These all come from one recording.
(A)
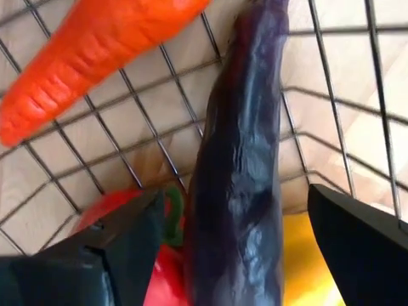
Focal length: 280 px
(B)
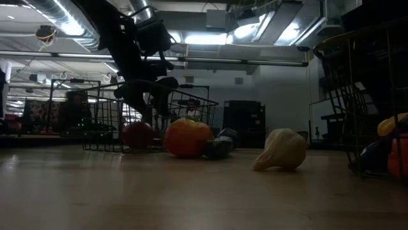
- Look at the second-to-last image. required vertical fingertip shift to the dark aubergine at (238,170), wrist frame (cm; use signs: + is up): +1.1
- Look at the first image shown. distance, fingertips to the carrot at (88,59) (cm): 8.3
